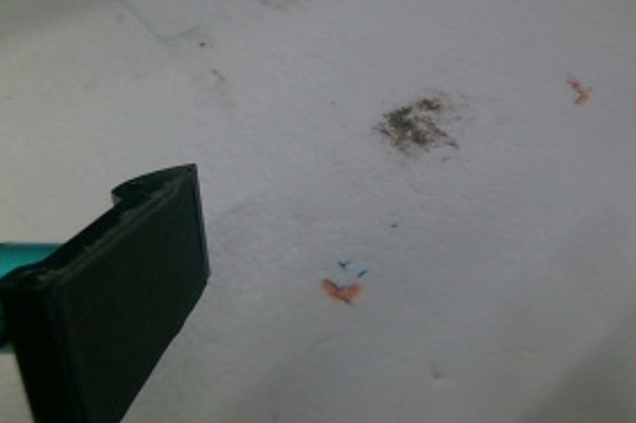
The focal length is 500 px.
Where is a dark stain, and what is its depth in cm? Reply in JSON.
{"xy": [412, 130], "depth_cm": 15.1}
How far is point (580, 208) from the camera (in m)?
0.139
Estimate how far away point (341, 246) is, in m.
0.128
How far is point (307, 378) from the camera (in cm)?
10.9
